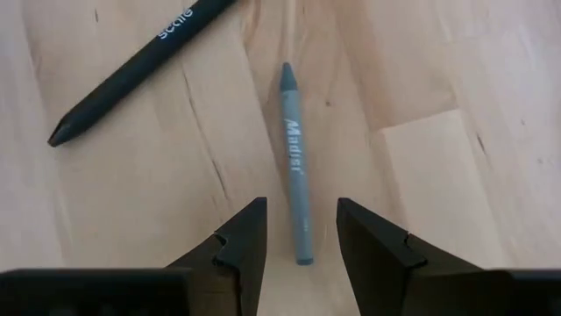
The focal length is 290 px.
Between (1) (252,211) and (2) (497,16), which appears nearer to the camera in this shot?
(1) (252,211)

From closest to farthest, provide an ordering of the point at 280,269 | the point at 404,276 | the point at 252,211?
the point at 404,276 → the point at 252,211 → the point at 280,269

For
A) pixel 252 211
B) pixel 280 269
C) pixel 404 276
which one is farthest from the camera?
pixel 280 269

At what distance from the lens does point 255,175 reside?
0.417ft

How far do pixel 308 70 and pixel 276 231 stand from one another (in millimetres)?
75

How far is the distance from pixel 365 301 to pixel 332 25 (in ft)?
0.384

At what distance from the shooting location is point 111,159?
12.4 cm

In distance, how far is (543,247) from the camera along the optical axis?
0.436 ft

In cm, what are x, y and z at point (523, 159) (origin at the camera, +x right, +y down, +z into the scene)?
(11.7, 0.0, 13.6)

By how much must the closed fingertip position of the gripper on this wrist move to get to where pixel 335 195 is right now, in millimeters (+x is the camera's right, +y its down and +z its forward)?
(15, -3, 20)

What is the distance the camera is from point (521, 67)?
0.139 m

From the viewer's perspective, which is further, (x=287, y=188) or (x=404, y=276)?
(x=287, y=188)

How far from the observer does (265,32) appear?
132mm

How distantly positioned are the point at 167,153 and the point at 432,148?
121 millimetres

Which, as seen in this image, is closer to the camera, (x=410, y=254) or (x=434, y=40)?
(x=410, y=254)

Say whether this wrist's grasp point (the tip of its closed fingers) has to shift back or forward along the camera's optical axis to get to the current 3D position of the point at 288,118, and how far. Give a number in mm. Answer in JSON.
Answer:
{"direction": "forward", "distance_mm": 19}

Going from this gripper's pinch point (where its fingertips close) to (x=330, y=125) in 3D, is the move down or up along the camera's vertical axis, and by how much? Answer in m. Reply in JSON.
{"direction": "up", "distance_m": 0.034}

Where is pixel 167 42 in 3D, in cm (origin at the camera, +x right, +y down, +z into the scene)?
(-4.8, -5.1, 12.3)

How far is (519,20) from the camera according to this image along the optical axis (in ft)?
0.462

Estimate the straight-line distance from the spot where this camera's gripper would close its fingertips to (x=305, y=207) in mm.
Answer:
16

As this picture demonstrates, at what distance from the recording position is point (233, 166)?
0.416 feet

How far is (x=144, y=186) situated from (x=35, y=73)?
0.227 ft

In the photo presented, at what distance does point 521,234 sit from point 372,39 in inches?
4.56

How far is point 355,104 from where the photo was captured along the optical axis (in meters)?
0.133

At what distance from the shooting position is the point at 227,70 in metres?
0.130

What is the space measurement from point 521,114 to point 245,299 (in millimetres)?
154

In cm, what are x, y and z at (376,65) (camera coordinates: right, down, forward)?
(4.6, -4.5, 13.5)
